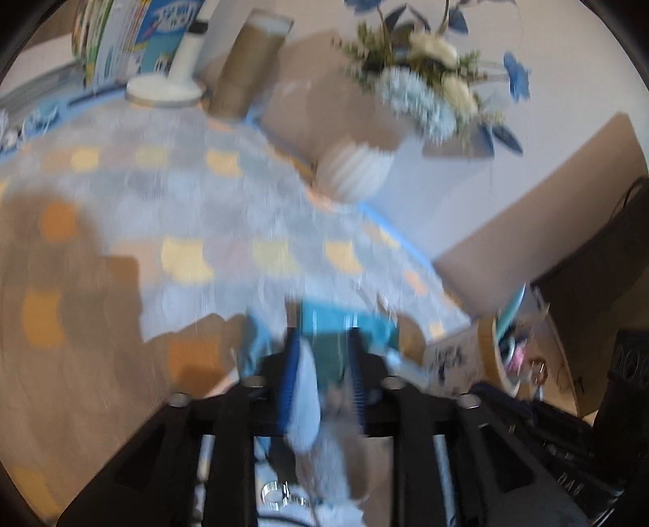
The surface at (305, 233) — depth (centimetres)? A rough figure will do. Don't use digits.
twenty-eight centimetres
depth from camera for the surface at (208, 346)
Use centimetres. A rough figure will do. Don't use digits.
sixteen centimetres
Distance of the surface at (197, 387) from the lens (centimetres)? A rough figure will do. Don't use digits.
fifteen centimetres
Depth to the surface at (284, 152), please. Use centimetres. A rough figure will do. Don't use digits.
thirty-six centimetres
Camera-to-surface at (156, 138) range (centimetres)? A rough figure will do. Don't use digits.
twenty-three centimetres
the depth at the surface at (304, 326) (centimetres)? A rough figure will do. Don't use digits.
twenty-one centimetres
